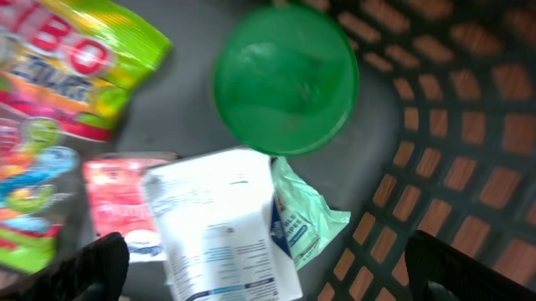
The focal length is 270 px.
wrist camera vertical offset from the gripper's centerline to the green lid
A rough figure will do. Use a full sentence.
The up/down move of the end effector in its own frame that lines it up with the green lid is 2 in up.
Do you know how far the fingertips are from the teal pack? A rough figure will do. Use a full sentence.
Right now, the teal pack is 5 in from the gripper tips.
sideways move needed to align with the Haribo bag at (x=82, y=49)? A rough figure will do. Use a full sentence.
Lining my fingers up with the Haribo bag at (x=82, y=49) takes a sideways move of 4 in left.
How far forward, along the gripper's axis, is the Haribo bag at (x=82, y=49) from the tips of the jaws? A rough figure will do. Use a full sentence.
Depth-wise, along the approach, the Haribo bag at (x=82, y=49) lies in front of the fingers by 4 in.
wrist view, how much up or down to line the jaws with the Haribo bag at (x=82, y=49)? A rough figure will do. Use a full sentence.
The up/down offset of the Haribo bag at (x=82, y=49) from the tool axis, in the gripper's frame, is 2 in up.
